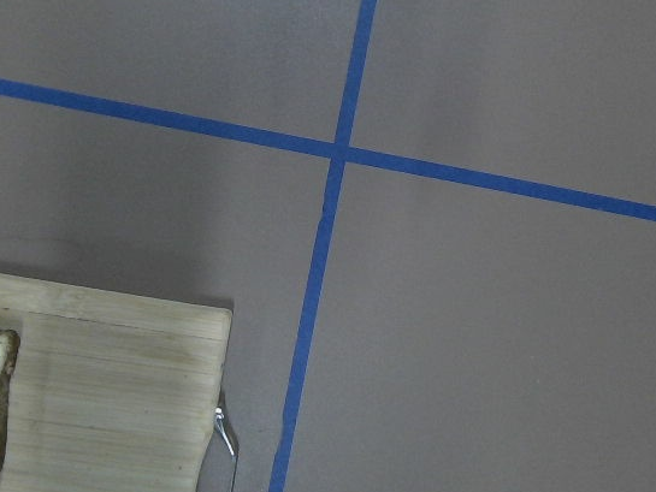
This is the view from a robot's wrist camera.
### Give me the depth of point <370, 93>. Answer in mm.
373

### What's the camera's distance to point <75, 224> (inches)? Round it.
14

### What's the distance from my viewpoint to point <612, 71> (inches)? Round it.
15

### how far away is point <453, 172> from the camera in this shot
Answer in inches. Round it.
15

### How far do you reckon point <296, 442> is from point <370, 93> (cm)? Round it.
24

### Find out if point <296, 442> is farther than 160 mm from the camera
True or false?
True

